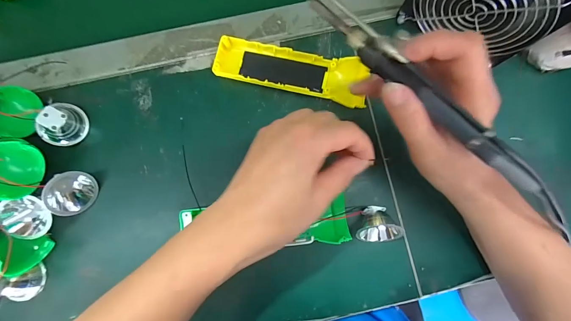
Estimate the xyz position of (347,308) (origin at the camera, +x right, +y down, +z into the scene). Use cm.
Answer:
(6.2, 14.6, 27.7)

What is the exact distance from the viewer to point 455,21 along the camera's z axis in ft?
0.881

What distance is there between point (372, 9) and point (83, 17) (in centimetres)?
36.9

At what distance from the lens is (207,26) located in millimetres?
311

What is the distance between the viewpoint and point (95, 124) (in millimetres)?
302

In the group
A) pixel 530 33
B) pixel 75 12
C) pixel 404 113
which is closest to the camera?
pixel 404 113

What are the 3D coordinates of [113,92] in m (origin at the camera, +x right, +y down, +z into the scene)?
(-0.186, -0.073, 0.302)

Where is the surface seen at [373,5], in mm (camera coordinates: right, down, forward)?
(98, -173, 312)

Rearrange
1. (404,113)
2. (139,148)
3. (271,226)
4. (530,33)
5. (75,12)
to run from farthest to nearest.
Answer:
1. (75,12)
2. (139,148)
3. (530,33)
4. (404,113)
5. (271,226)

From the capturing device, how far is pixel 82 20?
37.1 cm

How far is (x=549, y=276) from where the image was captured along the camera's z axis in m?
0.230

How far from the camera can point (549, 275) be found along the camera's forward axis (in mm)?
230

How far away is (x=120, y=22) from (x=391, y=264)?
1.530 ft

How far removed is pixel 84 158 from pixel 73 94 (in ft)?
0.237

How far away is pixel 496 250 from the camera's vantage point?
0.247 metres

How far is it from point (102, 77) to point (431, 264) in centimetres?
39.9

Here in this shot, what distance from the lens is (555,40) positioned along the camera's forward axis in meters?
0.273

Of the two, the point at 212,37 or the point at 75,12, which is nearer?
the point at 212,37

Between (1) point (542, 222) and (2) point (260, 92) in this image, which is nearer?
(1) point (542, 222)

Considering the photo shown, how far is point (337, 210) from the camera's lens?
11.31 inches

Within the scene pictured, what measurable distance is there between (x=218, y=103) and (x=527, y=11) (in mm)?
285

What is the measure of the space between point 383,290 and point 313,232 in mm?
91
